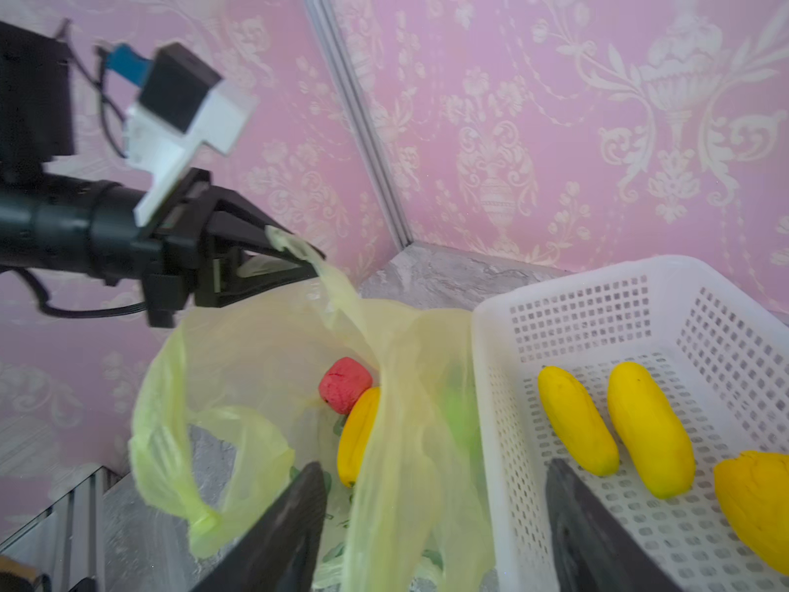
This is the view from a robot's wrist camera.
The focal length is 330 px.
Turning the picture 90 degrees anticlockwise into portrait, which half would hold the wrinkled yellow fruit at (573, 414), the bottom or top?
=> top
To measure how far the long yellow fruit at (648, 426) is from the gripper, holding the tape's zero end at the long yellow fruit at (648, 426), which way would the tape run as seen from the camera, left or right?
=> left
